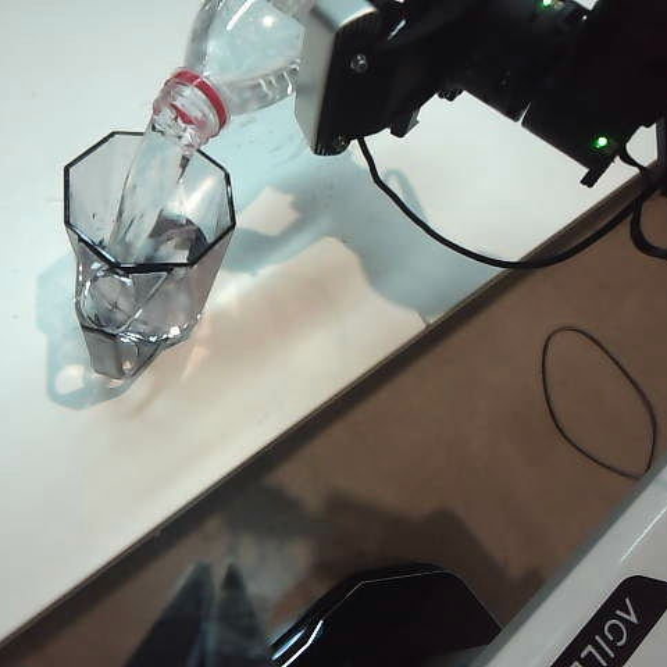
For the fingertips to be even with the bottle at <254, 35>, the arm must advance 0.261 metres.
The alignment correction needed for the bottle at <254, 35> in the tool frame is 0.004 metres to the left and 0.058 metres up.
